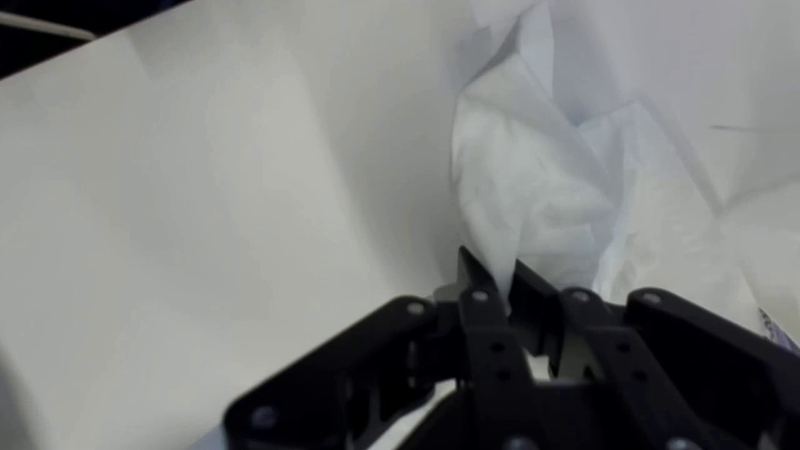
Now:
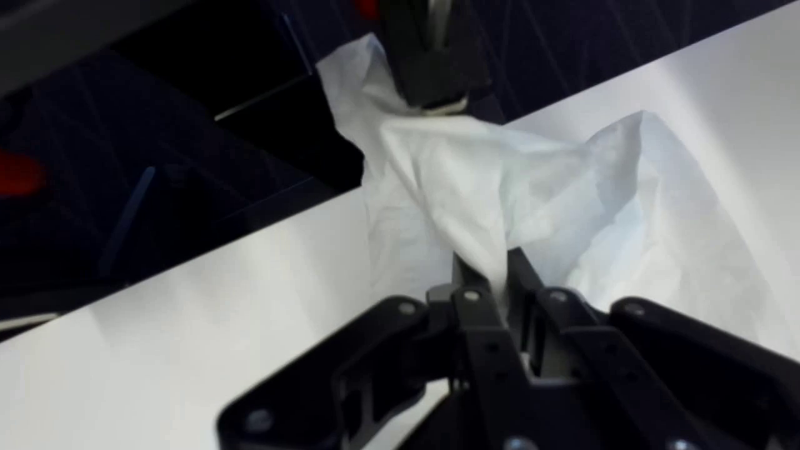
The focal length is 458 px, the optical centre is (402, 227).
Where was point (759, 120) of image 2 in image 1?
out of view
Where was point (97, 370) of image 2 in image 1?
[139, 96]
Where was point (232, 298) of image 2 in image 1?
[273, 29]
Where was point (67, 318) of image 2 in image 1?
[105, 38]
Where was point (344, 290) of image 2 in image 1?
[394, 30]
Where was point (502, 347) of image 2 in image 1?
on the gripper
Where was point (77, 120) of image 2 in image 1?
out of view
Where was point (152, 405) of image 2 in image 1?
[196, 137]
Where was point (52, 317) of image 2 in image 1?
[90, 36]
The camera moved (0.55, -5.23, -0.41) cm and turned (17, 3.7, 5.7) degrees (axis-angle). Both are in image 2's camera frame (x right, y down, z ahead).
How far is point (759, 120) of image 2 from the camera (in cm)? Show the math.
Same point in image 1: out of view, so can't triangulate
Estimated depth ≈ 22.4 cm
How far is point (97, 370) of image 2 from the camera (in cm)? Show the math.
Same point in image 1: (139, 96)
Lens distortion: small
With the camera's turn undone = (139, 96) rotated by (-17, -3.7, -5.7) degrees = (102, 261)
Parallax in y = 261 − 370 = -109 px
Pixels from centre = 261 − 227 = 34 px
Depth = (focal length × move down − pixels from centre × move ahead) / parallax = (458 × (-5.23) − 34 × (-0.41)) / (-109) = (-2395.34 − (-13.94)) / (-109) = -2381.4 / (-109) = 21.8 cm
